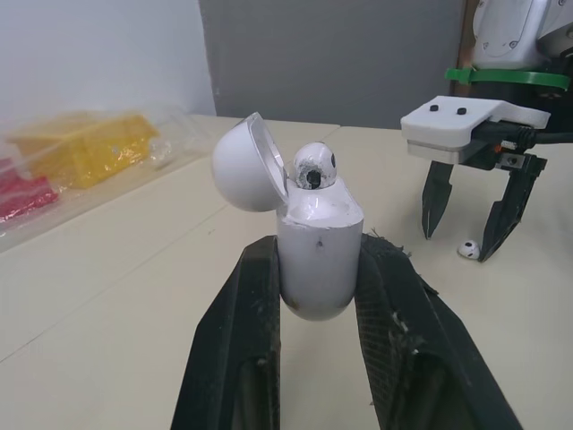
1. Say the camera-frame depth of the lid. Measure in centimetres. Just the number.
8
